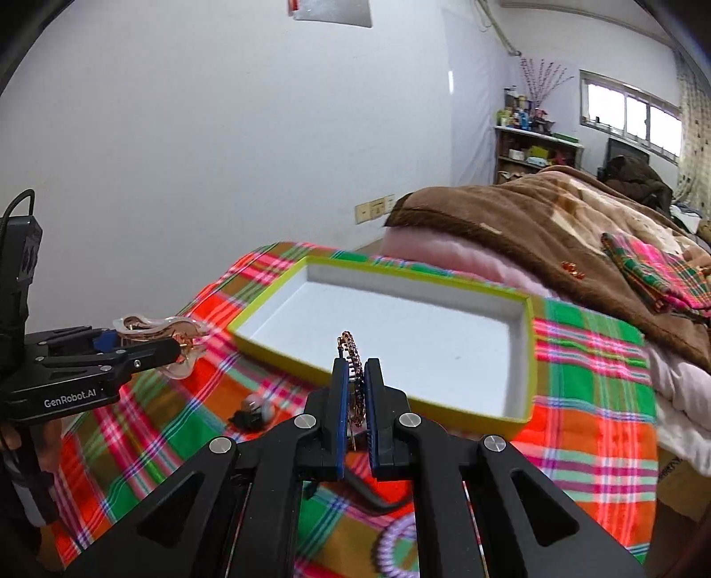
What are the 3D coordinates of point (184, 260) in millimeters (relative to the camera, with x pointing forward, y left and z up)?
(808, 579, 131)

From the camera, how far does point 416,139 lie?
1.234 meters

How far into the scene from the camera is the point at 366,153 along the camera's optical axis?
3.601ft

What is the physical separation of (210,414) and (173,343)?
0.287ft

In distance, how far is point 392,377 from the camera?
0.230 metres

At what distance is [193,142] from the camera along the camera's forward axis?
25.54 inches

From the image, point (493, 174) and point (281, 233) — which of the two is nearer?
point (281, 233)

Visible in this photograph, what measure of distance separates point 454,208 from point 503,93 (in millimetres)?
2186

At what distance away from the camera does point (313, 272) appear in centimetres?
36.2

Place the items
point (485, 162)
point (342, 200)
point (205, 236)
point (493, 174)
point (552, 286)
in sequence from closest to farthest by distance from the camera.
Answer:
point (552, 286) < point (205, 236) < point (342, 200) < point (485, 162) < point (493, 174)

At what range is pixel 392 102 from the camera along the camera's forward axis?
3.399 ft

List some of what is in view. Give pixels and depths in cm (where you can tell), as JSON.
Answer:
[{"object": "thin beaded gold hairpin", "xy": [351, 349]}, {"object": "tray", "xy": [267, 351], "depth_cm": 23.5}]

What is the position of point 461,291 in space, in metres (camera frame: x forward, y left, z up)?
(0.284, -0.118, 0.008)

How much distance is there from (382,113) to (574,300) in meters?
1.125

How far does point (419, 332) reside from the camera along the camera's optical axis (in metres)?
0.270

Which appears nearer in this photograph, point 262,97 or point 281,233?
point 262,97

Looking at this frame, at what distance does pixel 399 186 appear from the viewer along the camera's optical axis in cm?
130.6

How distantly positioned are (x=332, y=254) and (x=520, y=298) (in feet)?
0.890
